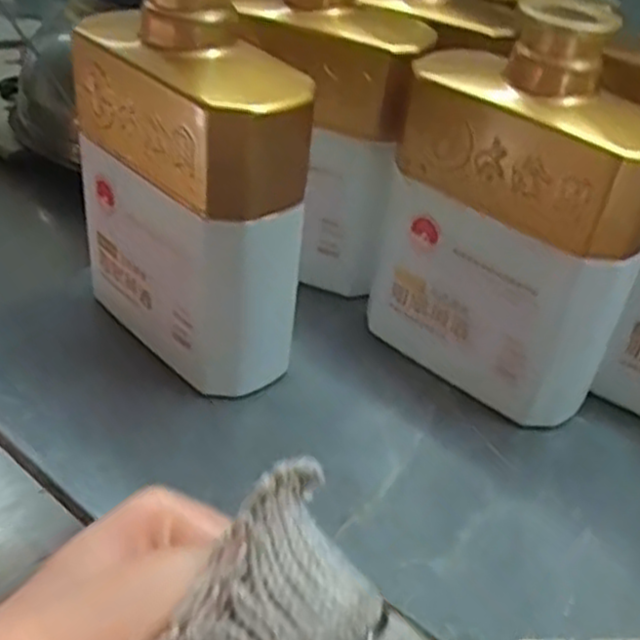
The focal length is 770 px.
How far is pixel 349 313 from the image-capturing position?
0.408 meters

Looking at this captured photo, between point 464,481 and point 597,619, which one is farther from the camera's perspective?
point 464,481

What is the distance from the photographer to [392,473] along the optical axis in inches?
12.68

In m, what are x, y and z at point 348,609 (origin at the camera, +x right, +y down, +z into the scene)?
(0.005, 0.046, 0.123)

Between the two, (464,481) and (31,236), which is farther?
(31,236)

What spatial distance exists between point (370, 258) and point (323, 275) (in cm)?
3.9

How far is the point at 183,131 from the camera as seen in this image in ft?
0.912

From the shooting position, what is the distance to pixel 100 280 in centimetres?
37.7

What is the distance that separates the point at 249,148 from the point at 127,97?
0.058 m

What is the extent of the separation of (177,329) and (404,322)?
0.108 m

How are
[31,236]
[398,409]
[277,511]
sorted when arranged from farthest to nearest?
[31,236], [398,409], [277,511]

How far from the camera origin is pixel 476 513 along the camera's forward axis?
1.011 feet

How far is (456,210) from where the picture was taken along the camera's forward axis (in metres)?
0.326

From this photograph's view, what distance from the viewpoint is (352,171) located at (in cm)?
37.0

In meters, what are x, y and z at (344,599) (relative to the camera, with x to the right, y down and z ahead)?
(0.004, 0.045, 0.124)

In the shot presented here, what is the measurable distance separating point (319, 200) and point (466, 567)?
189mm

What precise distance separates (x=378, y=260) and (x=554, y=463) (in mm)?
124

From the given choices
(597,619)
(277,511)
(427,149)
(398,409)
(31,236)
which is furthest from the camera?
(31,236)

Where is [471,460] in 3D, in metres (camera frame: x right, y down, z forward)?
(0.066, 0.061, 0.333)

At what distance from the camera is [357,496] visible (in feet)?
1.021

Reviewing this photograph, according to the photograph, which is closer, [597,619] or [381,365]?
[597,619]

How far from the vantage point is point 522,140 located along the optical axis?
0.288m

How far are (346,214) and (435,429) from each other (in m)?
0.114
